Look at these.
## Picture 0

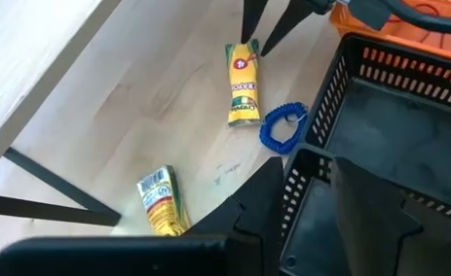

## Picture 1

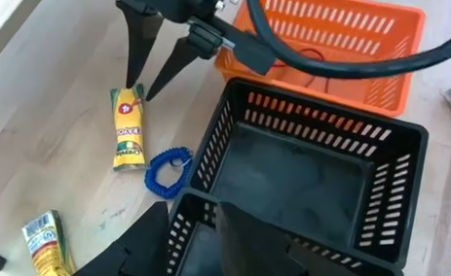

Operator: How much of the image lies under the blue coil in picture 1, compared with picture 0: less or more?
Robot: less
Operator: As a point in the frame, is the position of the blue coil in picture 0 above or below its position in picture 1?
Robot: above
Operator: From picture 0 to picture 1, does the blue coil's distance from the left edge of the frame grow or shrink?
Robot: shrink
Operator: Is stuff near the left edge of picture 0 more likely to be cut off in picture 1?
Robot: yes
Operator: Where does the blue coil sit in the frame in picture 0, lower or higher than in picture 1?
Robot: higher
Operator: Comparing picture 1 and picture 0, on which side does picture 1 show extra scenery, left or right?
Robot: right
